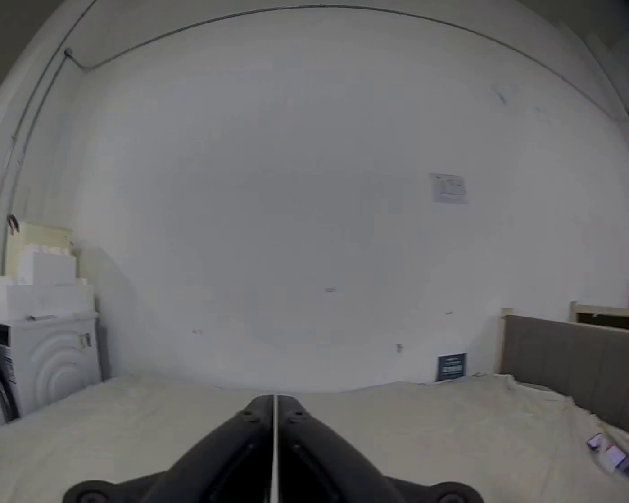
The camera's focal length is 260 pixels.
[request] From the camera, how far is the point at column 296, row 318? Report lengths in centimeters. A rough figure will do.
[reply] 113 cm
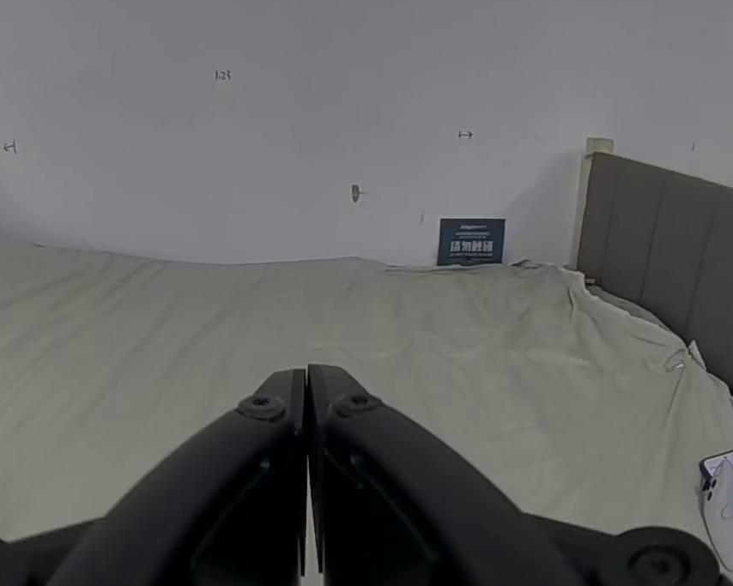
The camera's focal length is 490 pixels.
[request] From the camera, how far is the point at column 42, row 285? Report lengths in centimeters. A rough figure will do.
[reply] 89 cm
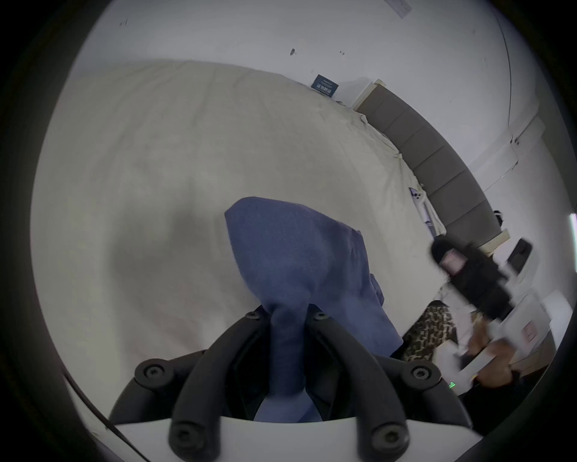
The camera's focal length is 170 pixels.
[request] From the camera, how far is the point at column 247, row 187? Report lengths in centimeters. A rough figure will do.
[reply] 22 cm
